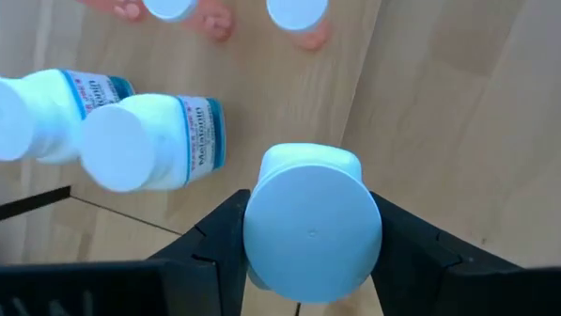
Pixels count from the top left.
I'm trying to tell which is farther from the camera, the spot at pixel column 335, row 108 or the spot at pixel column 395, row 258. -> the spot at pixel column 335, row 108
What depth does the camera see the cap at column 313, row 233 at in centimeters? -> about 8.3 cm
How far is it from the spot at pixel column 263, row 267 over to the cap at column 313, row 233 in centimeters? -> about 1.7 cm
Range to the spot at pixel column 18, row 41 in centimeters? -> about 28.4 cm
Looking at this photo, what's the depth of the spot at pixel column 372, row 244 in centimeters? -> about 8.3 cm
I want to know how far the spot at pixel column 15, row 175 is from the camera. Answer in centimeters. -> about 31.1 cm
